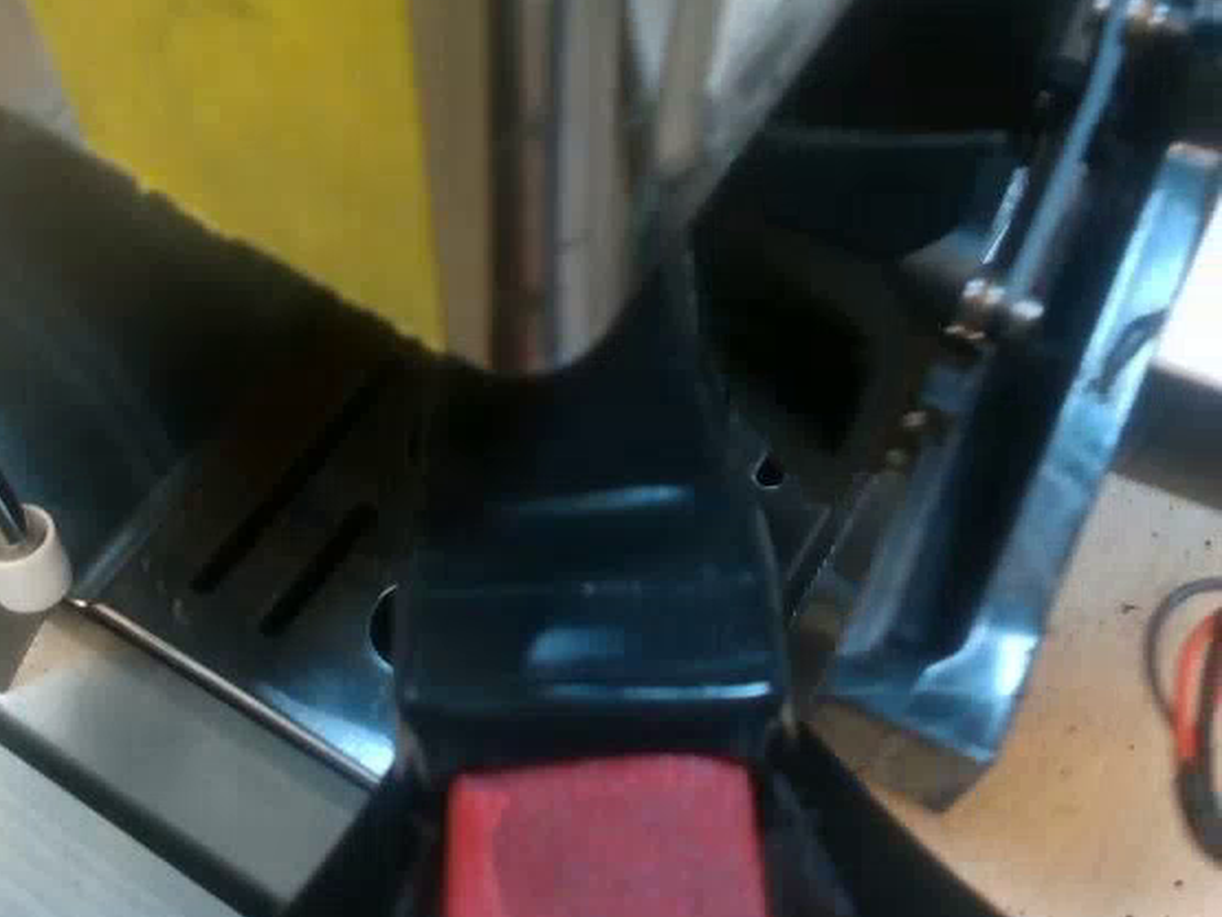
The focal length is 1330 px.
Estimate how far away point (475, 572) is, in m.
0.09
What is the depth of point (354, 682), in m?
0.24
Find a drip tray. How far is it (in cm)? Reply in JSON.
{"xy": [251, 579], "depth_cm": 25.0}
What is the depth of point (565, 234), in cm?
6.4
